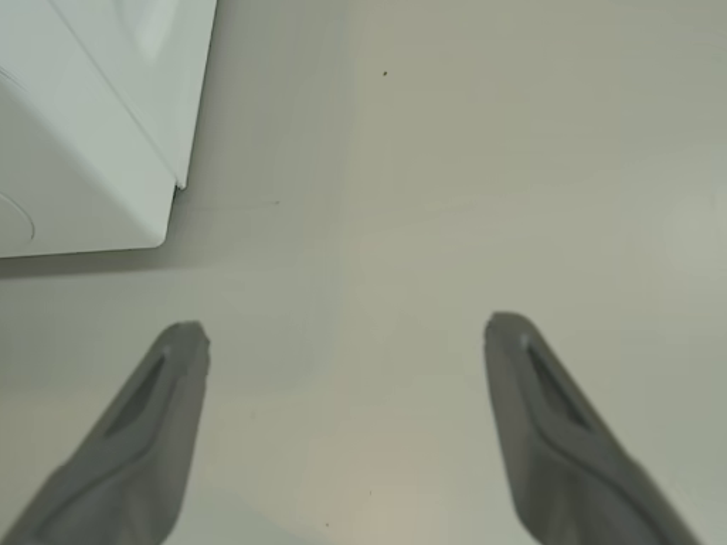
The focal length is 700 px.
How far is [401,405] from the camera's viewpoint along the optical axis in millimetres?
340

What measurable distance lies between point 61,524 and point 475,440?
0.900 feet

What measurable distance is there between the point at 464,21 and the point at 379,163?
0.116 meters

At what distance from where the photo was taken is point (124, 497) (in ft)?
0.251

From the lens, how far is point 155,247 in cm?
40.9

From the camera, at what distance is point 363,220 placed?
39.0 cm

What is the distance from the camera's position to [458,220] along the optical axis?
1.241ft

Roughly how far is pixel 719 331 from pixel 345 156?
0.718 ft

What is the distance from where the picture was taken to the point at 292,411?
34.9cm

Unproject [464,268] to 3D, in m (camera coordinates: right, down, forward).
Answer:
(0.053, -0.002, 0.365)

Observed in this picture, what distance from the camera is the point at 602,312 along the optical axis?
0.341 metres

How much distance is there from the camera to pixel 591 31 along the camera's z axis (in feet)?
1.361

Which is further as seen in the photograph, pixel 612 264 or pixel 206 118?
pixel 206 118

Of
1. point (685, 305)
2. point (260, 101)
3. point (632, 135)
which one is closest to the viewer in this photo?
point (685, 305)

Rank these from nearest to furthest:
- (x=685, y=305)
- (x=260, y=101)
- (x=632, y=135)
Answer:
(x=685, y=305) → (x=632, y=135) → (x=260, y=101)

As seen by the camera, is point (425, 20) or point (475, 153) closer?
point (475, 153)

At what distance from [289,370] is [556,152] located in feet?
0.618

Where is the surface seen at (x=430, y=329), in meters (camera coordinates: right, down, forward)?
(0.034, 0.029, 0.354)

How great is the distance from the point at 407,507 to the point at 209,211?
206mm

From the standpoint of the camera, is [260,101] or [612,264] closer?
[612,264]

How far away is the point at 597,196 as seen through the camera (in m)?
0.369

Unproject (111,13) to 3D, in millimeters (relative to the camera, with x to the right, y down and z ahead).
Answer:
(-121, -125, 324)

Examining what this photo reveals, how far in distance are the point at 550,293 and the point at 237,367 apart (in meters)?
0.166
